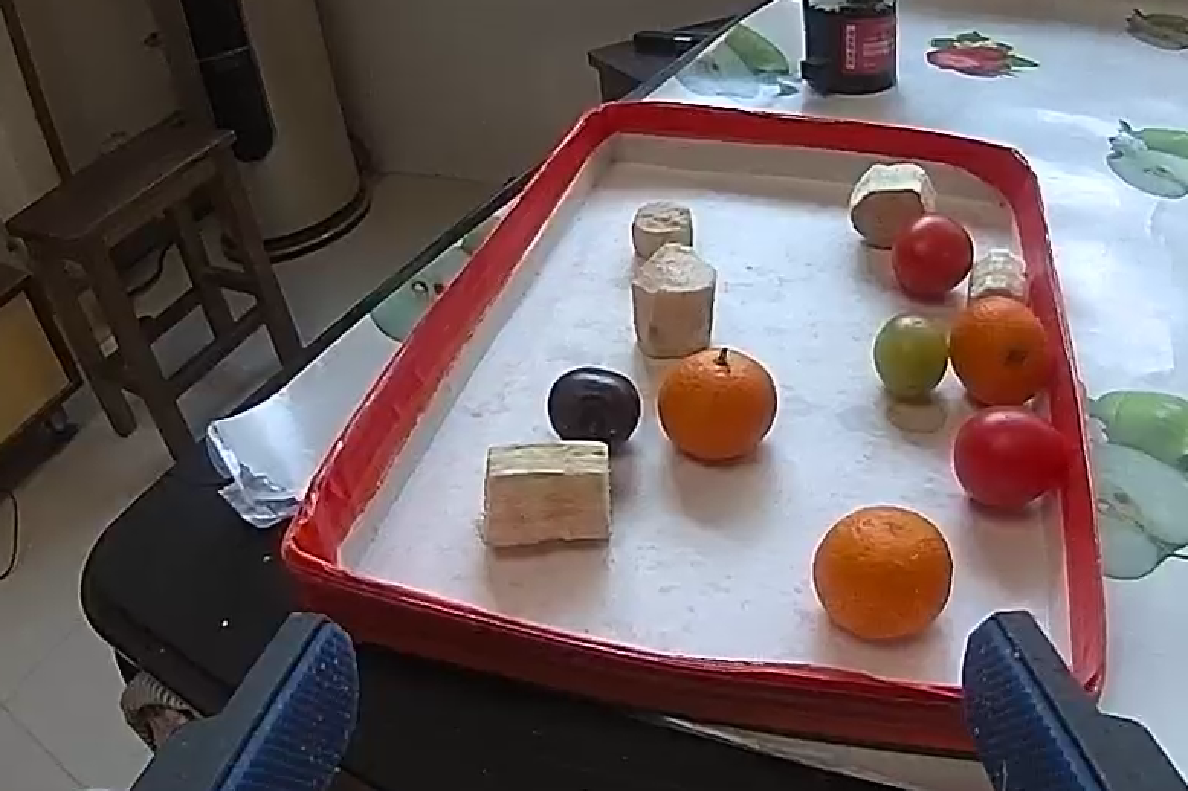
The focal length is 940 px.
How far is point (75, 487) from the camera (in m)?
1.475
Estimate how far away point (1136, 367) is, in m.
0.324
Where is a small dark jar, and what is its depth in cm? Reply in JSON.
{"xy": [848, 28], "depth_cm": 52.4}
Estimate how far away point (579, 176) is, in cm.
42.8
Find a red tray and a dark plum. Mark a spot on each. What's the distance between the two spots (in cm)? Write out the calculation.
Red tray: at (1086, 574), depth ≈ 21.8 cm
Dark plum: at (591, 406), depth ≈ 28.3 cm
Difference in the image plane ≈ 13.5 cm
Depth difference = 28.3 - 21.8 = 6.5 cm
Distance = √(difference in the image plane² + depth difference²) = √(13.5² + 6.5²) = 15.0 cm
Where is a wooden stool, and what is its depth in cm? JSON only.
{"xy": [119, 180], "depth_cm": 138.6}
